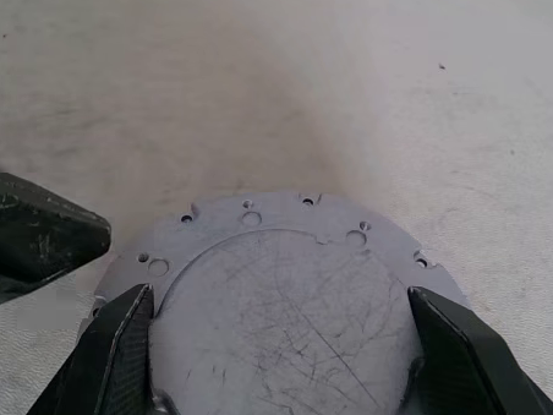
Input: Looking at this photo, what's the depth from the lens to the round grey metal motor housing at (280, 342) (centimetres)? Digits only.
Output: 9.4
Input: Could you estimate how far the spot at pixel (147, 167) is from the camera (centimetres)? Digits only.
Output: 17.5
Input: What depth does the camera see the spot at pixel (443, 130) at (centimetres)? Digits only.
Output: 20.3
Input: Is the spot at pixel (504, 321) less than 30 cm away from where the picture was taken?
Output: Yes
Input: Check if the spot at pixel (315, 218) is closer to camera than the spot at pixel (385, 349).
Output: No
